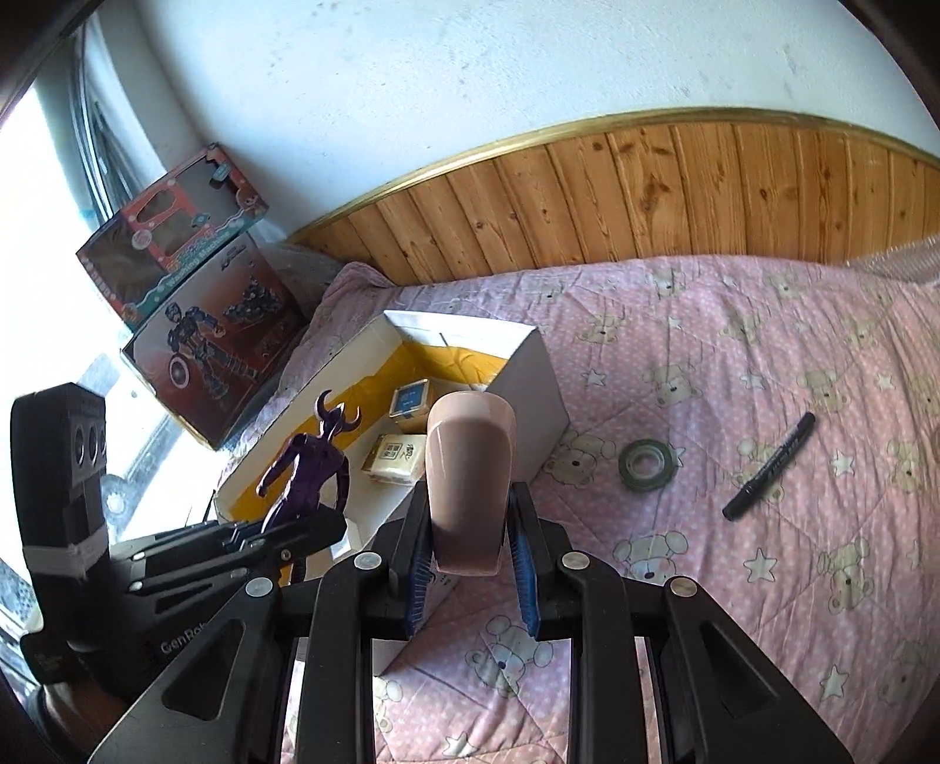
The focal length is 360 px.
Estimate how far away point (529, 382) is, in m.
0.281
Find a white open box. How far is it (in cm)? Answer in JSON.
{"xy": [532, 377], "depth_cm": 28.3}
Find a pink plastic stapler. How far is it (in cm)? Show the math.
Position in the image: (469, 471)
Edge pixels: (426, 481), (509, 486)
Apparent span = sqrt((509 - 426)^2 + (486 - 481)^2) = 83 px
Actual span ≈ 2.3 cm
Depth = focal length * actual span / apparent span = 360 * 2.3 / 83 = 10.0 cm
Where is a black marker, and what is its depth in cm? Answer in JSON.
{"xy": [771, 465], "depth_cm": 21.1}
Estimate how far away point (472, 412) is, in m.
0.092
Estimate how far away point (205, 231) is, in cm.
62.6
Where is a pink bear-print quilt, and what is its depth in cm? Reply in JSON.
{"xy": [735, 329], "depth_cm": 32.2}
